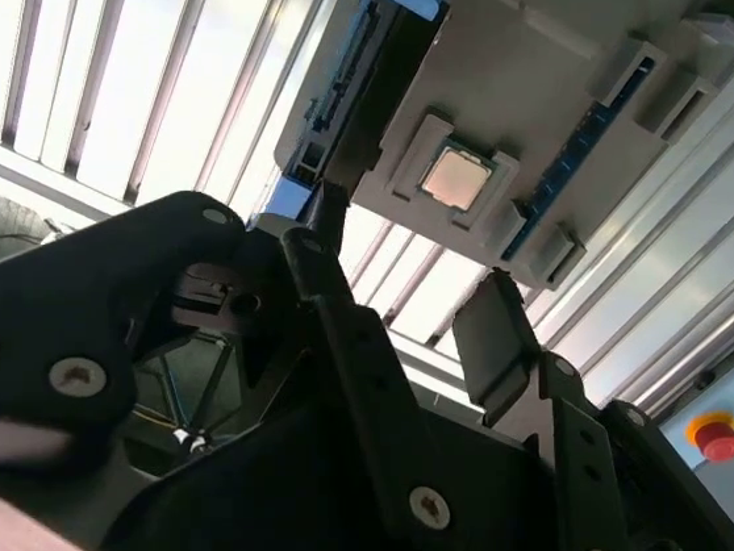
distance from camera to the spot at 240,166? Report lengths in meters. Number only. 0.34
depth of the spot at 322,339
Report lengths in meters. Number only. 0.09
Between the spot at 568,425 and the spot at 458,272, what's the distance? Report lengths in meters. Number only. 0.28
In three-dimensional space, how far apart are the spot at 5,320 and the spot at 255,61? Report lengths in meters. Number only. 0.28
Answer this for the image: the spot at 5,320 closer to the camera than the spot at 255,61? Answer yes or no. Yes
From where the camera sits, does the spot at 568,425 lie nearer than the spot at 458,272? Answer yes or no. Yes
